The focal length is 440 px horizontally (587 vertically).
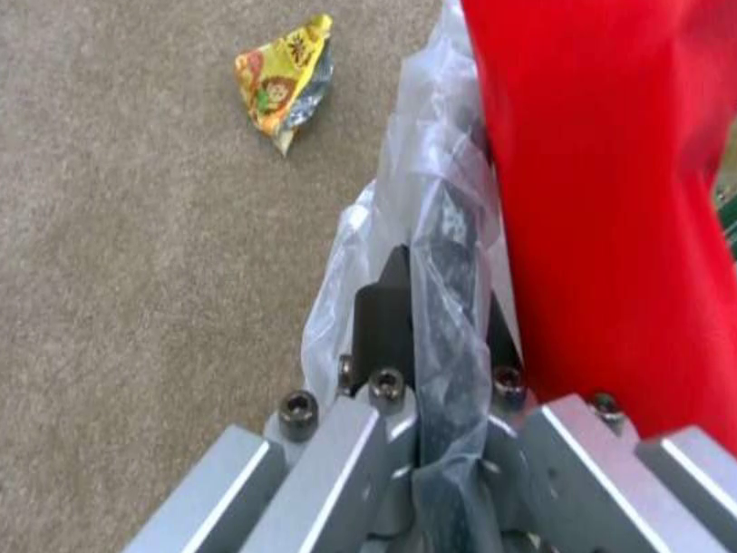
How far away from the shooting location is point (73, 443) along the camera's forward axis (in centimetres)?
30.9

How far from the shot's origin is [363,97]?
43.7 cm

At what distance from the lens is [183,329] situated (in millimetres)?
343

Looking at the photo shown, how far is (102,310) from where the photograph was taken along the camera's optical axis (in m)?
0.339

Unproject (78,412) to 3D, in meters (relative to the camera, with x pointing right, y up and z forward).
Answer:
(-0.207, -0.073, 0.315)

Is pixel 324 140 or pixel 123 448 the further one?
pixel 324 140

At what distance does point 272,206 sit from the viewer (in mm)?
385

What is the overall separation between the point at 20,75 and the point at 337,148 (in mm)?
281

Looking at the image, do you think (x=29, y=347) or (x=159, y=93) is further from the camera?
(x=159, y=93)

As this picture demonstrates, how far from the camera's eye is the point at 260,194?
38.7 centimetres

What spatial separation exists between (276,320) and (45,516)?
0.180 m

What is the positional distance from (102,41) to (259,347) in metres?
0.269

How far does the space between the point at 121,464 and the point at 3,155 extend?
0.728 ft

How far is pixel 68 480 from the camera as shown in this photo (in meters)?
0.302

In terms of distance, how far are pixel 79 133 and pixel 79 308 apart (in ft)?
0.399

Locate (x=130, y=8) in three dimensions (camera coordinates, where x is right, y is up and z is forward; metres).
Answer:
(-0.229, 0.194, 0.428)

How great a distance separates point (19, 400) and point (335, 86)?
12.67 inches

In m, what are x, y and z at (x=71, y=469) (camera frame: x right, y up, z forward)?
(-0.205, -0.100, 0.304)

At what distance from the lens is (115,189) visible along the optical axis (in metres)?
0.370

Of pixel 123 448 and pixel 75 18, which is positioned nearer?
pixel 123 448

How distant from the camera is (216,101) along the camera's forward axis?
0.410 m
